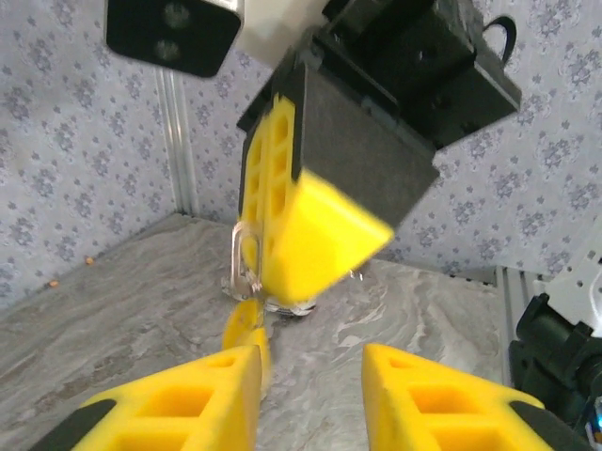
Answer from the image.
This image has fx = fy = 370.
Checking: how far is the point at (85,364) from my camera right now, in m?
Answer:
0.485
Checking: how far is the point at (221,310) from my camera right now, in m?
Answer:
0.585
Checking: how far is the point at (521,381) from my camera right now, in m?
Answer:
0.446
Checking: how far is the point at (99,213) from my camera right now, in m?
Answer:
0.732
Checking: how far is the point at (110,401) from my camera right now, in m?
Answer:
0.063
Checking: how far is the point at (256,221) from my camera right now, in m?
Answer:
0.119
